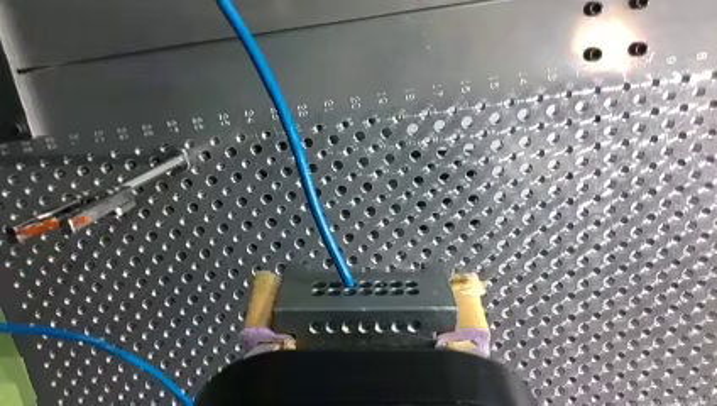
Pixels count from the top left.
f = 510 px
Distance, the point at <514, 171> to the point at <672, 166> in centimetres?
about 11.2 cm
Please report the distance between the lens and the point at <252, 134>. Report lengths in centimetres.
about 38.4 cm
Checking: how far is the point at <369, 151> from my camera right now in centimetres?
about 38.3 cm
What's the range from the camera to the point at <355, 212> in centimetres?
about 39.8 cm
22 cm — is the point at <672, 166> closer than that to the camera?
no
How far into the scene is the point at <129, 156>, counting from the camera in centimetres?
about 39.5 cm
